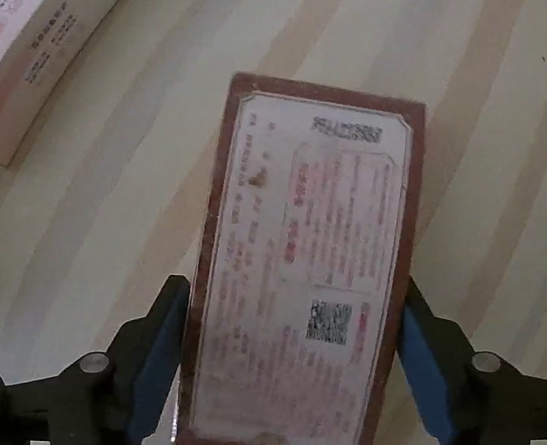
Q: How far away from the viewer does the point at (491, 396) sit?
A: about 2.5 inches
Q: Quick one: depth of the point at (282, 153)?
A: about 4.1 inches
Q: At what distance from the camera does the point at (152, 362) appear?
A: about 3.3 inches
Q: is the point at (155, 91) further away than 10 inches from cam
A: no
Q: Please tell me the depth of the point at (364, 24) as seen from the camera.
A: about 6.2 inches
